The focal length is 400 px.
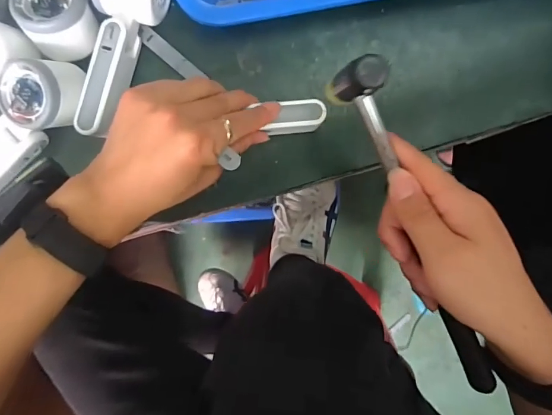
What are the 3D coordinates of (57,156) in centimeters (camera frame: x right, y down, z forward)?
(-21.0, -5.1, 38.6)

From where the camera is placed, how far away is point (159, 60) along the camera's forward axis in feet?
1.236

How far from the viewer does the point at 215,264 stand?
118.2 centimetres

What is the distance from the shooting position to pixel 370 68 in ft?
0.768

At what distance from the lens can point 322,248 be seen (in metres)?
0.664

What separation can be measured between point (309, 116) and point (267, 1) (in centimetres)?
11.9

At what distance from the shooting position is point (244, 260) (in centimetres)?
118.8

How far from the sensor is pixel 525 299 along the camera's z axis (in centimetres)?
24.0

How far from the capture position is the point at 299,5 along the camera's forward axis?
351 millimetres

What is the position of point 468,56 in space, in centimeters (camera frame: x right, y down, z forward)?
(18.3, -14.5, 36.0)

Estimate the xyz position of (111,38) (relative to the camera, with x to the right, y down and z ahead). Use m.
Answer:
(-0.141, -0.146, 0.331)

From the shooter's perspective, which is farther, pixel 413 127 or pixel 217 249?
pixel 217 249

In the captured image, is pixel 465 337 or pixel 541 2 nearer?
pixel 465 337

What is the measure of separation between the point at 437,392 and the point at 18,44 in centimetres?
132.5

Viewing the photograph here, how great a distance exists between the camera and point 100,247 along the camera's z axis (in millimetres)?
293

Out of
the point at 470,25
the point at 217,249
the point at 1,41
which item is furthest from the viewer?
the point at 217,249

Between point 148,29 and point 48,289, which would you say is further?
point 148,29

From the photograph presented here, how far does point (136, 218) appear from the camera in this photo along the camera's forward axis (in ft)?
0.970

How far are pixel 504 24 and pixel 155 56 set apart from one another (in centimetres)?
33.9

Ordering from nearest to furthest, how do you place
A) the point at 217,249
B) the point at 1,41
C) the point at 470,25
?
the point at 1,41, the point at 470,25, the point at 217,249

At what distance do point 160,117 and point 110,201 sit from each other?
71mm

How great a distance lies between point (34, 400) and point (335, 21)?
102.7cm

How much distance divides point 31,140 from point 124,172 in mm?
150
